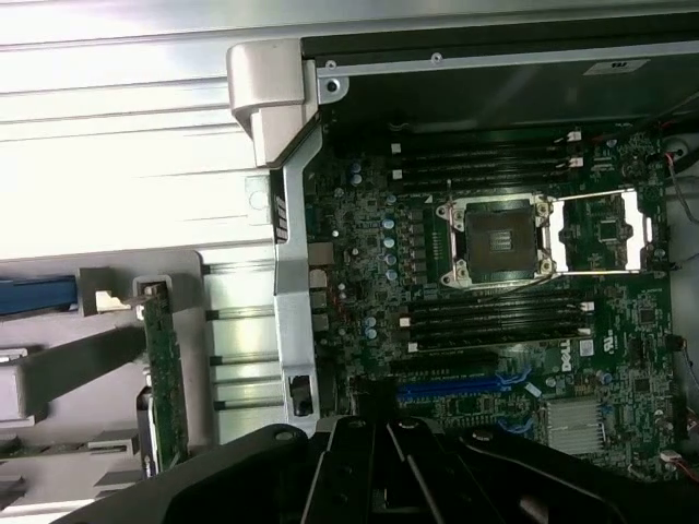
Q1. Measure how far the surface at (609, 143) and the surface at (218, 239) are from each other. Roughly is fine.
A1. 34 centimeters

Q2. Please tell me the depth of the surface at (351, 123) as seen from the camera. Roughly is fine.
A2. 30 centimeters

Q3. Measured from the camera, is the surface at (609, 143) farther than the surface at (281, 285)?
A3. Yep

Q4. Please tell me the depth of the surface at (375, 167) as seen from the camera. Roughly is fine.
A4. 35 centimeters

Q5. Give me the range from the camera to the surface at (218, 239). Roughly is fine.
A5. 37 centimeters

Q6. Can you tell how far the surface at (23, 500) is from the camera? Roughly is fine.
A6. 37 centimeters

